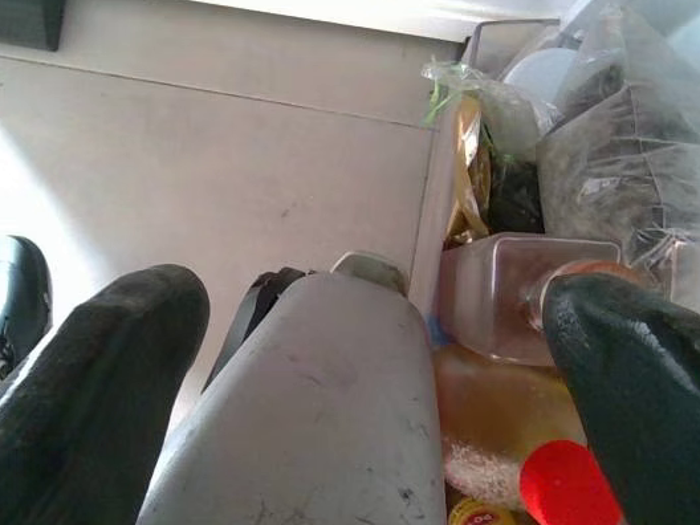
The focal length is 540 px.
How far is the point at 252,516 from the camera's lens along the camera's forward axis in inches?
3.62

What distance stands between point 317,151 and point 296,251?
11.1 centimetres

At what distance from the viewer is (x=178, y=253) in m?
0.57

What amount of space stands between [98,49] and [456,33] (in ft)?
1.27

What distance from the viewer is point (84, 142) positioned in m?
0.57

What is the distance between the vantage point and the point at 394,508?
10.8cm

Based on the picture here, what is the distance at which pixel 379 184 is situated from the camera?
0.58 meters

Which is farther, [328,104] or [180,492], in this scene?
[328,104]

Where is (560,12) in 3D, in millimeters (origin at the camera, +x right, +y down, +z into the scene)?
(191, -228, 484)

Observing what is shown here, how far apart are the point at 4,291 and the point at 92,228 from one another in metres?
0.11

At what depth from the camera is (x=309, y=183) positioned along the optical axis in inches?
22.86

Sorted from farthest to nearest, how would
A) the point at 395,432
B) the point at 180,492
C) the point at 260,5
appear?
the point at 260,5 → the point at 395,432 → the point at 180,492

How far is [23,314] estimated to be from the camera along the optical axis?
0.55 m

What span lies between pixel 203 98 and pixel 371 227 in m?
0.23

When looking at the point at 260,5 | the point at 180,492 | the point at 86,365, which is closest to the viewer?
the point at 86,365

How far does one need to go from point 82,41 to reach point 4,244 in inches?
9.33

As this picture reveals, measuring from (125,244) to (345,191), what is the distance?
0.808 feet

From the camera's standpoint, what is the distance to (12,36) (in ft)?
1.85

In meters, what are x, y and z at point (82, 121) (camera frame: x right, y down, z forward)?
(-0.293, -0.155, 0.571)

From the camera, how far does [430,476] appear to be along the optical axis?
0.12 m

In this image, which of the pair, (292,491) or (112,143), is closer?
(292,491)

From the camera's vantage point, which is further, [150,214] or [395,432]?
[150,214]

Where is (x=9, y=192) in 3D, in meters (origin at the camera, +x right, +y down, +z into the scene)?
(-0.372, -0.076, 0.568)
